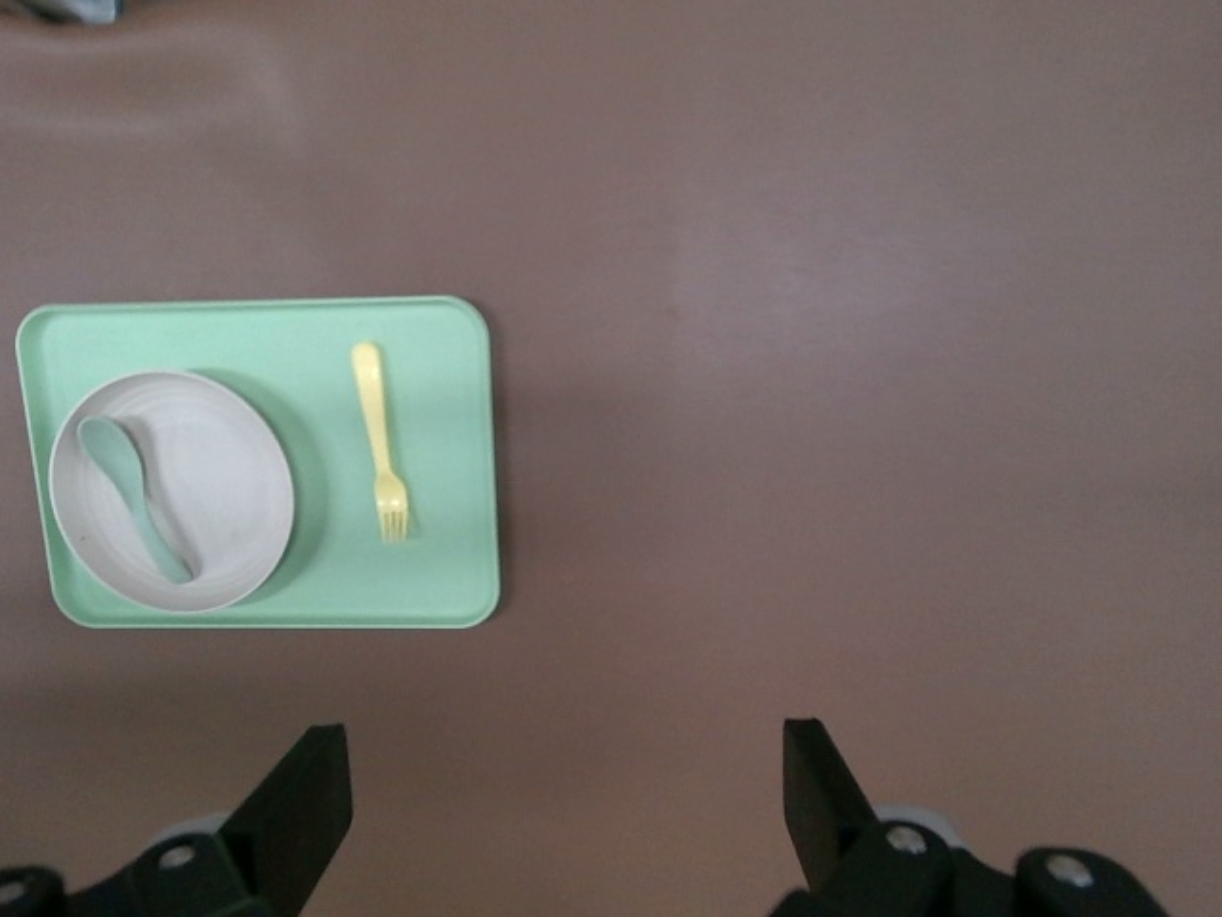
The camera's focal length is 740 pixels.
Should I tell a person facing the camera to turn to their left from the spoon seen at [104, 440] to find the fork seen at [367, 362]? -> Yes.
If you listed the objects in the order a Hebrew reader scans a line, which comes last, the fork seen at [367, 362] or the spoon seen at [104, 440]? -> The spoon.
